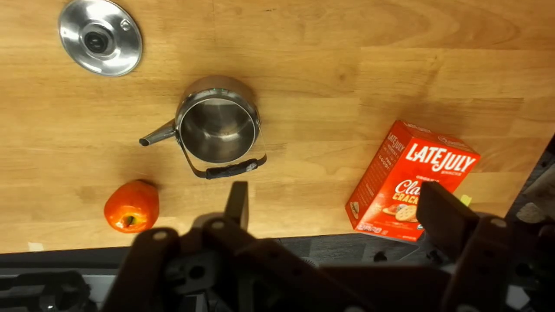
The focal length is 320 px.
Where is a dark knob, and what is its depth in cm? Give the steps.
Pixel: (95, 38)
Edges: (84, 40), (107, 44)
Size in pixels = sqrt((107 - 84)^2 + (44 - 40)^2) = 23 px
Actual size: about 2.6 cm
Depth = focal length * actual size / size in pixels = 320 * 2.6 / 23 = 36.2 cm
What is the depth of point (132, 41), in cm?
39.7
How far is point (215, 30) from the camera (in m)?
0.414
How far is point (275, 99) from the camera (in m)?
0.476
